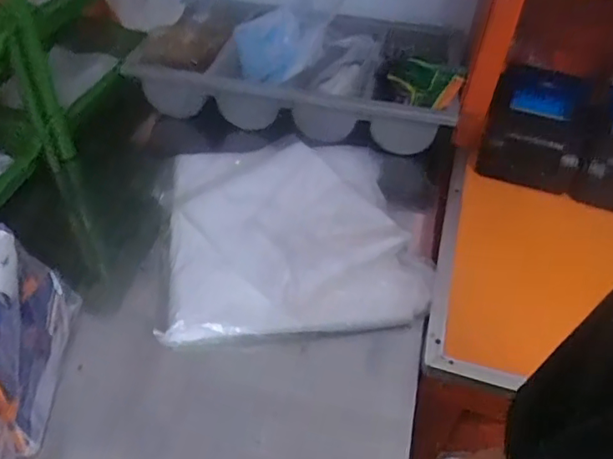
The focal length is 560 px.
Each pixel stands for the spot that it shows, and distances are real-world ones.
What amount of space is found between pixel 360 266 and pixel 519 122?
298 mm

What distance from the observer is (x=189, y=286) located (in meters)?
0.639

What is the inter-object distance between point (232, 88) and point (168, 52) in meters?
0.288

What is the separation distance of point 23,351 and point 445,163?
59.6 cm

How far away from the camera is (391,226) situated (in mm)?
697

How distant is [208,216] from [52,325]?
0.735 ft

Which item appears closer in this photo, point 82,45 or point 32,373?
point 32,373

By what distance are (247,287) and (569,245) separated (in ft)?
1.479

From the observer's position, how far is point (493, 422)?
1.835 ft

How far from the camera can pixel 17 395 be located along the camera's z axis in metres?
0.494

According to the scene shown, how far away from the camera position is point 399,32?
0.985 m

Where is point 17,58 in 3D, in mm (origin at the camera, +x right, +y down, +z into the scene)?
(-371, -219, 722)

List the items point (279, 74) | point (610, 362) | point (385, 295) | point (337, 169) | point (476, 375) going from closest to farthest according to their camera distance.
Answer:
point (610, 362), point (476, 375), point (385, 295), point (337, 169), point (279, 74)

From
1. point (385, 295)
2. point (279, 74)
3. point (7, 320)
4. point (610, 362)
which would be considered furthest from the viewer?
point (279, 74)

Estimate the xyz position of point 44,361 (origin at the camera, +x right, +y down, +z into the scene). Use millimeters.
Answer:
(-258, 131, 554)

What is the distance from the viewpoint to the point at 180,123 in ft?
3.144

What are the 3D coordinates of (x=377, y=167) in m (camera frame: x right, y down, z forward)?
(0.110, -0.095, 0.862)

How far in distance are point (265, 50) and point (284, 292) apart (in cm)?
44.1

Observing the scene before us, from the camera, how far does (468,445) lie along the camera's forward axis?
0.565 metres

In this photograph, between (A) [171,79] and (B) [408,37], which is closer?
(A) [171,79]

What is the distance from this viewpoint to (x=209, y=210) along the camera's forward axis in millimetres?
722

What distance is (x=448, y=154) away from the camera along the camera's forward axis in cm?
81.2
